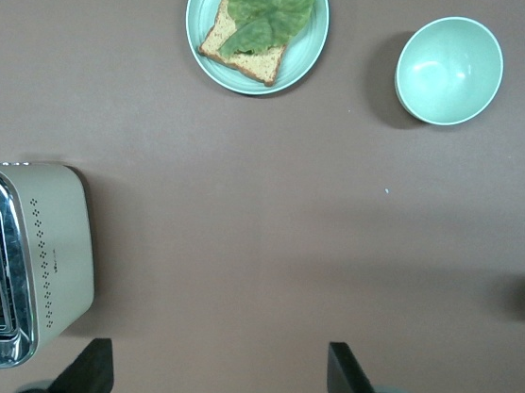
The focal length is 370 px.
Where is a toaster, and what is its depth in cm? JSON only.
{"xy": [17, 269], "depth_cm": 42.5}
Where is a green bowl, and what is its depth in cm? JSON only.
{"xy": [449, 69], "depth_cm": 51.5}
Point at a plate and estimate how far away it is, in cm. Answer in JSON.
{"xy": [304, 49], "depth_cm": 52.1}
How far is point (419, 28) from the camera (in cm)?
51.9
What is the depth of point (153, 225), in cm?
58.9
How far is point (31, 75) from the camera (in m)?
0.561
